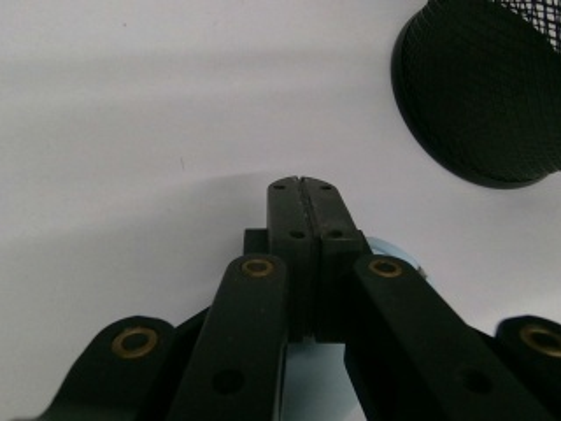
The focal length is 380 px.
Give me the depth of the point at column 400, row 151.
14.0 centimeters

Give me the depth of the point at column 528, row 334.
5.5 centimeters

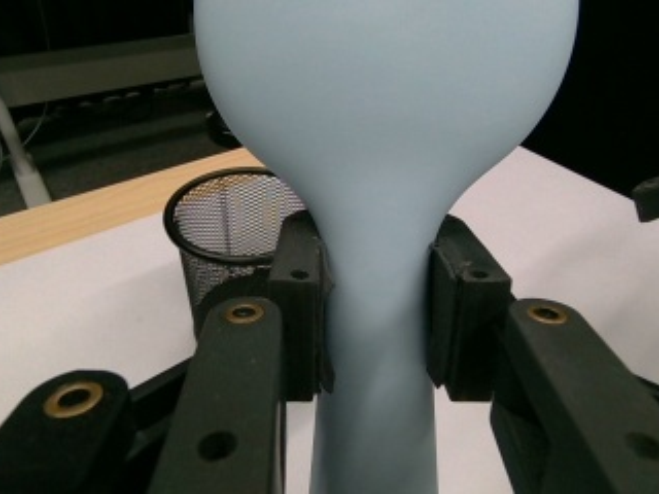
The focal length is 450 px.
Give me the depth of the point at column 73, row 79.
143.7 centimeters

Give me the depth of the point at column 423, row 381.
9.8 centimeters

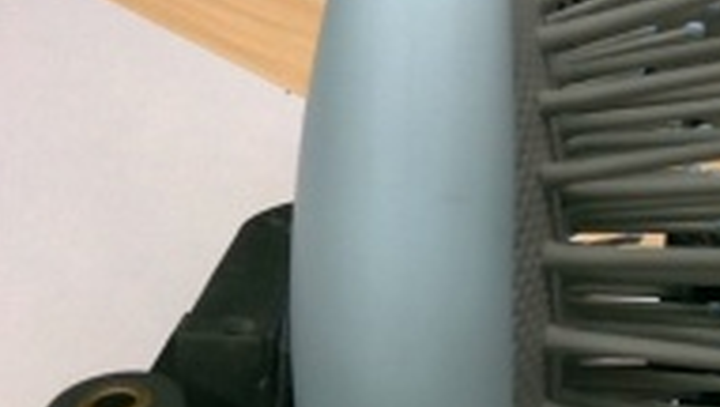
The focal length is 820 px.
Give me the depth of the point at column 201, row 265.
32.1 centimeters

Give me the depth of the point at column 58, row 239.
33.3 centimeters

